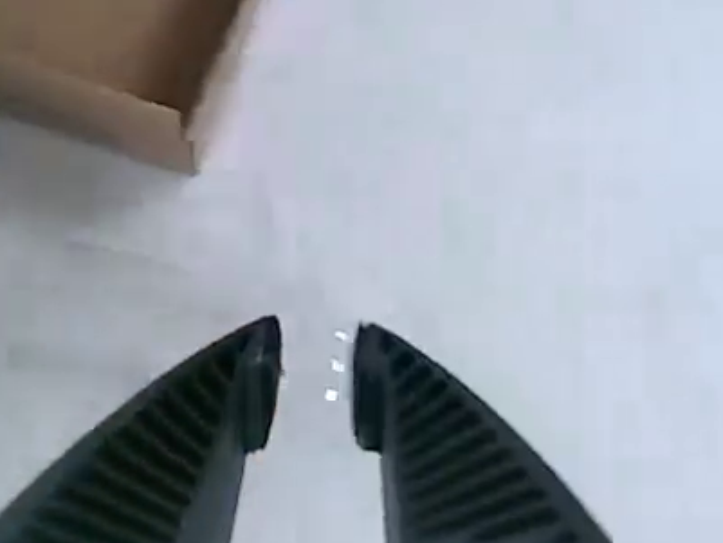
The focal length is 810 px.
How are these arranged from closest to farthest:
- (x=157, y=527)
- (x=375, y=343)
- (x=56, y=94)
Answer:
(x=157, y=527) < (x=375, y=343) < (x=56, y=94)

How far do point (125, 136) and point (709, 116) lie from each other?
19.0 cm

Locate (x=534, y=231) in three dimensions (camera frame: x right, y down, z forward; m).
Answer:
(0.056, -0.013, 0.263)

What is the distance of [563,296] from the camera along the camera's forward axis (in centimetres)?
26.0

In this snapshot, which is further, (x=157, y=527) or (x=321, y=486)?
(x=321, y=486)

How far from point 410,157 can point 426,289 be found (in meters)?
0.043

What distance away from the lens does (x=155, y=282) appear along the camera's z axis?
24.9 centimetres

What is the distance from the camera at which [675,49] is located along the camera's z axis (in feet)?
0.916

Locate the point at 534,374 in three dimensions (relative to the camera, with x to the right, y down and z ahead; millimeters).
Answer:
(54, 32, 255)

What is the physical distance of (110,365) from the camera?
0.243 metres

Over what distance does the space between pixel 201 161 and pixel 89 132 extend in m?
0.034

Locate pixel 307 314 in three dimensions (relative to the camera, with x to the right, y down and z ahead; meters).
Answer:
(-0.017, 0.013, 0.251)

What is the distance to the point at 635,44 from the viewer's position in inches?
10.95

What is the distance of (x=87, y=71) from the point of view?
0.255m

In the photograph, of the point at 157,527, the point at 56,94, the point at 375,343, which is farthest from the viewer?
the point at 56,94

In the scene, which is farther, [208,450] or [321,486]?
[321,486]

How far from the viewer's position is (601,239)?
265 millimetres

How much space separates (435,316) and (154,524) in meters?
0.172

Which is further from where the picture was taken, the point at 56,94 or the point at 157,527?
the point at 56,94

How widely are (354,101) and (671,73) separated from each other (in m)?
0.109

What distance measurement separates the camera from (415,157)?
0.263 meters

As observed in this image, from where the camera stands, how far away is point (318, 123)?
0.262 metres

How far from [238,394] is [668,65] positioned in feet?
0.715
